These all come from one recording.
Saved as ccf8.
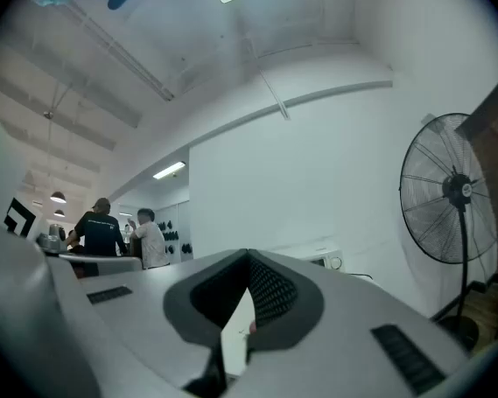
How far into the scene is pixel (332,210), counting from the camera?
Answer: 727 millimetres
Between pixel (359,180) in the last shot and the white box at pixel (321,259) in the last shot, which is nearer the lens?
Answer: the white box at pixel (321,259) in the last shot
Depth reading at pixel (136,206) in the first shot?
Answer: 3868 millimetres
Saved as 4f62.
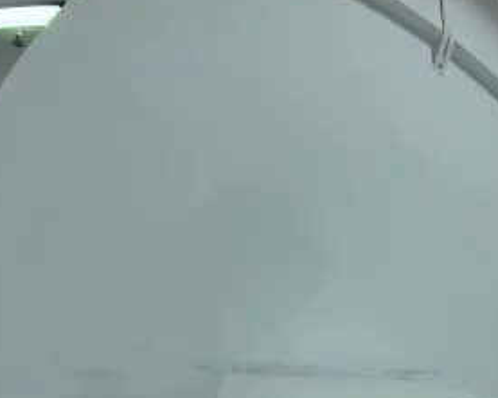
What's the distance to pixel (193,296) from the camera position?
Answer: 454 millimetres
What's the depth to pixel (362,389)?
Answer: 326 millimetres
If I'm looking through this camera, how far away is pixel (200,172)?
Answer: 537 millimetres
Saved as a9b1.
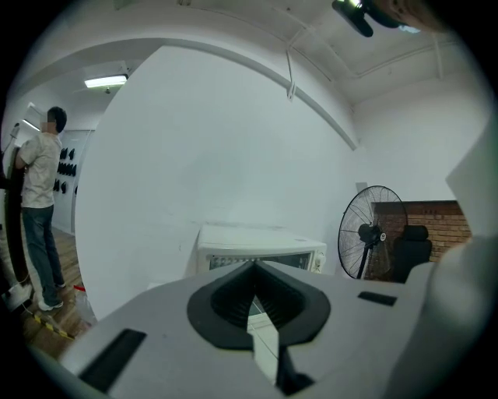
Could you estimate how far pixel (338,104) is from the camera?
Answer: 1029 millimetres
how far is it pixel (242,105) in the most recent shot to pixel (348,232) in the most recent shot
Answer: 1081 millimetres
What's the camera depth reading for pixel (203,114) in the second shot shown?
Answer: 583 millimetres
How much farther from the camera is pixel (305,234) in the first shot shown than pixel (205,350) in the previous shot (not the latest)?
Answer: 342 millimetres
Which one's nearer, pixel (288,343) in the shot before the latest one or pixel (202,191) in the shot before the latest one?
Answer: pixel (288,343) in the shot before the latest one
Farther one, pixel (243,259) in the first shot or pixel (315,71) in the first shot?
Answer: pixel (315,71) in the first shot
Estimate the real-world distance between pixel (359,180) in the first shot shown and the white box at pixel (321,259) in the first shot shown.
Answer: 573 millimetres
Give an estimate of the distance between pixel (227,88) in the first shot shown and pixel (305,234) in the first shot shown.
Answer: 1684 millimetres
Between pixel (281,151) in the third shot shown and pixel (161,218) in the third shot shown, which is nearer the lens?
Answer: pixel (161,218) in the third shot shown
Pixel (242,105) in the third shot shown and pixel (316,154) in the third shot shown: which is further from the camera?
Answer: pixel (316,154) in the third shot shown
